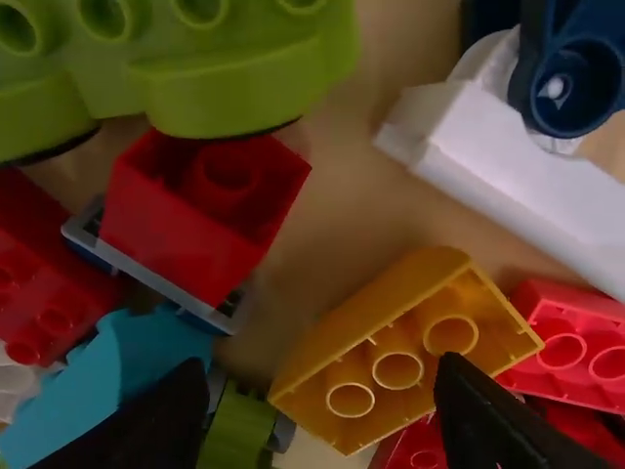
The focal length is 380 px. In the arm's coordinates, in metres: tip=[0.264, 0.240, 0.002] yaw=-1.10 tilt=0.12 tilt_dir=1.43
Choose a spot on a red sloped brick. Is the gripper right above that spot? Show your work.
Red sloped brick: pixel (199, 220)
Spot straight below the gripper: (325, 360)
Offset right in the image ~ -0.023 m
Offset up in the image ~ 0.043 m
Image right, in the arm's axes = (cos(yaw), sin(yaw)) = (cos(-1.10), sin(-1.10)) = (0.454, -0.891)
Image up, in the arm's axes = (-sin(yaw), cos(yaw)) = (0.891, 0.454)
Move = offset right * image right + offset up * image up = -0.023 * (0.454, -0.891) + 0.043 * (0.891, 0.454) = (0.028, 0.040) m
New position = tip + move = (0.264, 0.240) + (0.028, 0.040) = (0.292, 0.280) m
Distance to move = sqrt(0.028**2 + 0.040**2) = 0.049 m
Lined up (within 0.02 m)? 0.049 >= 0.02, so no
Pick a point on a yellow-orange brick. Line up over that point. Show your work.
Yellow-orange brick: pixel (395, 352)
Spot straight below the gripper: (325, 360)
Offset right in the image ~ 0.018 m
Offset up in the image ~ 0.007 m
Image right, in the arm's axes = (cos(yaw), sin(yaw)) = (cos(-1.10), sin(-1.10)) = (0.454, -0.891)
Image up, in the arm's axes = (-sin(yaw), cos(yaw)) = (0.891, 0.454)
Move = offset right * image right + offset up * image up = 0.018 * (0.454, -0.891) + 0.007 * (0.891, 0.454) = (0.014, -0.013) m
New position = tip + move = (0.264, 0.240) + (0.014, -0.013) = (0.278, 0.227) m
Distance to move = sqrt(0.014**2 + (-0.013)**2) = 0.019 m
Lined up already (within 0.02 m)? 0.019 < 0.02, so yes
